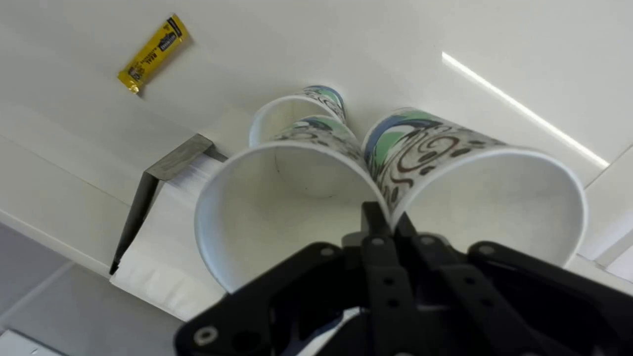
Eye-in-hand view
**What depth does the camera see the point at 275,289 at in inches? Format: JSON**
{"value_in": 3.9}

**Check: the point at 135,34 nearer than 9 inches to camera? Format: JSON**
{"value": false}

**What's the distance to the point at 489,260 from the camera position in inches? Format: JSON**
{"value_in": 4.5}

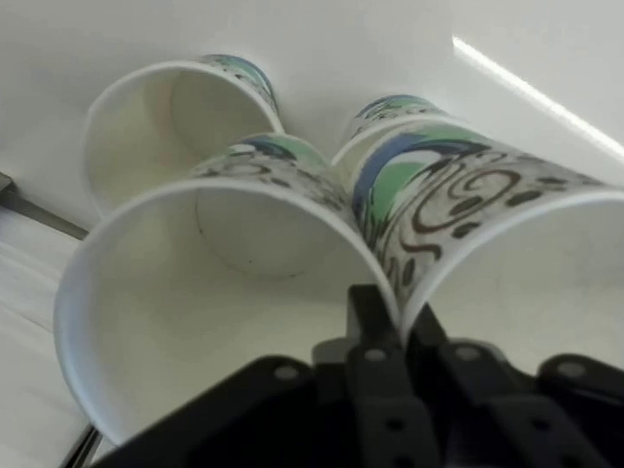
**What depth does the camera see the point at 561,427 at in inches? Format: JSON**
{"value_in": 3.9}

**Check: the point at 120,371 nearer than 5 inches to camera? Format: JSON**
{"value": false}

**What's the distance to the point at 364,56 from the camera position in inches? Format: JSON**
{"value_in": 13.6}

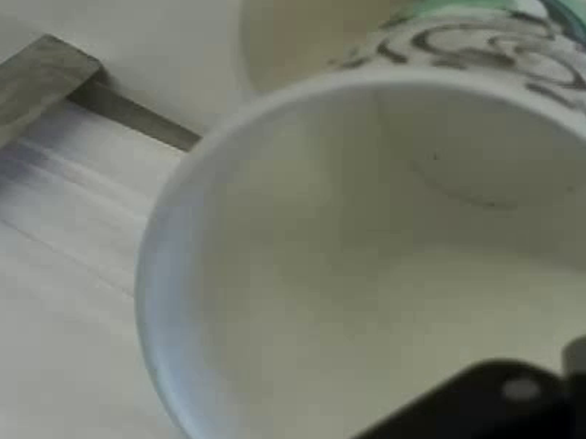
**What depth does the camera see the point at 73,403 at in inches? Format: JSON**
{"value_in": 14.5}

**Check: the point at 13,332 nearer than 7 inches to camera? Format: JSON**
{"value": false}

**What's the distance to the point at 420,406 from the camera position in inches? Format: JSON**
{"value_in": 4.6}

